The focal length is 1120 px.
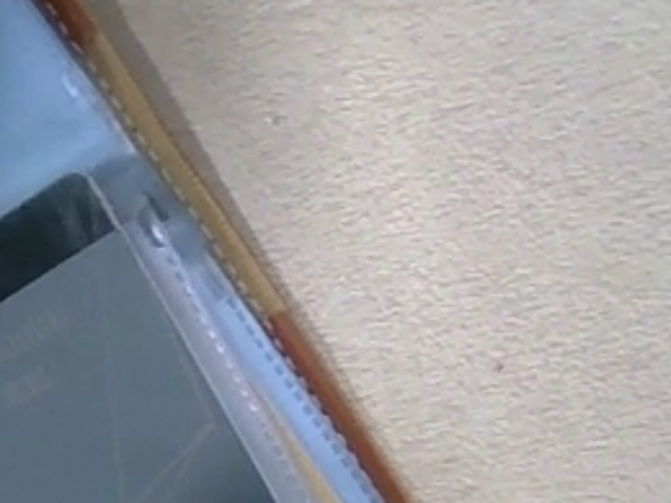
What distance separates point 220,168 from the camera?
0.501ft

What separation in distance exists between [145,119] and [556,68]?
53mm

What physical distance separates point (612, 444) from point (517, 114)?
0.141 ft

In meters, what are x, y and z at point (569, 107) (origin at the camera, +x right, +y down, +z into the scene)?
(0.028, -0.017, 0.144)

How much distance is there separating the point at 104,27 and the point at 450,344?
0.06 metres

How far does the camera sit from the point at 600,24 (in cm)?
14.3

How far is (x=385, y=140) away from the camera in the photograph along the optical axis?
149 mm

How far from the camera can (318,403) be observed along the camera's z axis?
0.15 metres

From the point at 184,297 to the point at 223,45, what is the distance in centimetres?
3.4

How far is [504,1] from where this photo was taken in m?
0.14

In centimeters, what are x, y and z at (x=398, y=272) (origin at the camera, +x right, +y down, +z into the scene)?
(0.8, 0.3, 14.9)

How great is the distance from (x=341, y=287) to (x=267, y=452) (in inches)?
0.94

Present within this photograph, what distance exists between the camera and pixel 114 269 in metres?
0.15

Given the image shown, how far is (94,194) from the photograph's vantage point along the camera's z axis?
14.7 cm

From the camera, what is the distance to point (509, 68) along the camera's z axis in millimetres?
145

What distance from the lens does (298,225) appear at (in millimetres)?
151

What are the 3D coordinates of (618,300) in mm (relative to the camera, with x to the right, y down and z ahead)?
(34, 6, 144)
